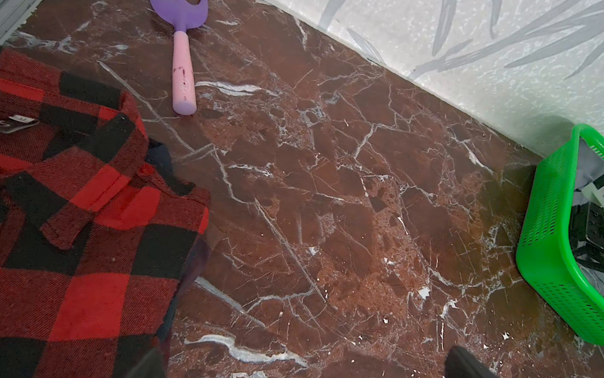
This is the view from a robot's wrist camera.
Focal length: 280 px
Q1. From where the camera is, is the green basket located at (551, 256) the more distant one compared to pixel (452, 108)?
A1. No.

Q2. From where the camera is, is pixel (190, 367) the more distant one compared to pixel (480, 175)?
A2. No.

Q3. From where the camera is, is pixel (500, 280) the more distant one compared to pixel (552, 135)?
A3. No.

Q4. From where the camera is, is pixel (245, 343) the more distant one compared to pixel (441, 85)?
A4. No.

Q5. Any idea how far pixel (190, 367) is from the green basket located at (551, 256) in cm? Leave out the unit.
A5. 50.0

